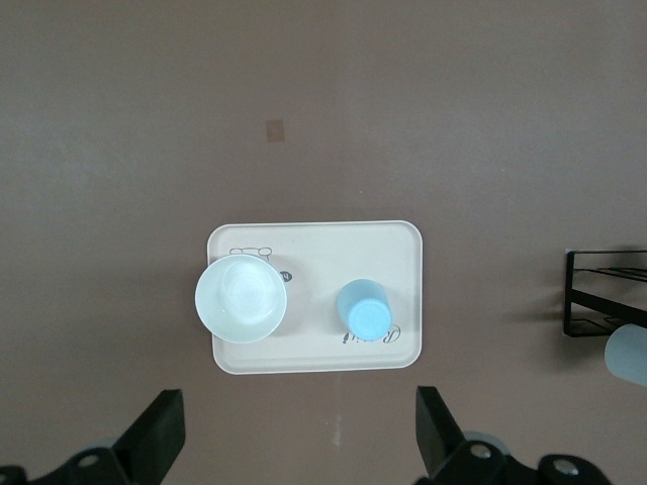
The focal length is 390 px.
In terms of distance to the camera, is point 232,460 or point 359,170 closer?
point 359,170

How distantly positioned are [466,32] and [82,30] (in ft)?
1.719

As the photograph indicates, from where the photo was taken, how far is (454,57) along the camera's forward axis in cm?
54.6

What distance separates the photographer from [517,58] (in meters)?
0.549

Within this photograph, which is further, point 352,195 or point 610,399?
point 610,399

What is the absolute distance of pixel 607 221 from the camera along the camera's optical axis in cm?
58.2

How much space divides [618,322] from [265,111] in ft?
2.019

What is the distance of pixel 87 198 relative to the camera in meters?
0.546

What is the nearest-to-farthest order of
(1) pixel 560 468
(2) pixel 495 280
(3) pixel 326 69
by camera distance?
1. (1) pixel 560 468
2. (3) pixel 326 69
3. (2) pixel 495 280

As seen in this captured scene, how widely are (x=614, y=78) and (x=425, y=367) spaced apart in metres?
0.502

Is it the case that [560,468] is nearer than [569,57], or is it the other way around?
[560,468]

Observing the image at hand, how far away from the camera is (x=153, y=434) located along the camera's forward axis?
124 mm

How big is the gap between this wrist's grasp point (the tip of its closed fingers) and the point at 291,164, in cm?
43.0

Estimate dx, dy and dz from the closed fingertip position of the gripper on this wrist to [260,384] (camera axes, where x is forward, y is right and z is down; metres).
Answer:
(0.423, -0.089, 0.144)

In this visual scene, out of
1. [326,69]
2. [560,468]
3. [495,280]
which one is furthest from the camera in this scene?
[495,280]

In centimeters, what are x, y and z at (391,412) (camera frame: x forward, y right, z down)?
(60.0, 10.0, 25.5)

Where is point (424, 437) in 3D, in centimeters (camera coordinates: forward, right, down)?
(13.7, 3.4, 6.7)

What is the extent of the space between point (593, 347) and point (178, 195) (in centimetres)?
66.7

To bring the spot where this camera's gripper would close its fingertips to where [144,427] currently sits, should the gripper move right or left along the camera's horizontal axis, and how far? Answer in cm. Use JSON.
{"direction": "left", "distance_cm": 4.6}

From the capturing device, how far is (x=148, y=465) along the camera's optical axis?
4.72 inches

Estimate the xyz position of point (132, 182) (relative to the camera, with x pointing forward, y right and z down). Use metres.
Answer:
(0.547, -0.272, -0.091)

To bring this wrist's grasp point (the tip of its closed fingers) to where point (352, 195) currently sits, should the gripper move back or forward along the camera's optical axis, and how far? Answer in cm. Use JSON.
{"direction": "forward", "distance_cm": 39.7}

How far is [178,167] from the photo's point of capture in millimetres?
547

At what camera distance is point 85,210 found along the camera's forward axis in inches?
21.58

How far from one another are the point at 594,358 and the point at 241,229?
57.7 centimetres

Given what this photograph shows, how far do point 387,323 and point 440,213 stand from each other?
0.618 feet

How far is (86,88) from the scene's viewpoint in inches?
20.86
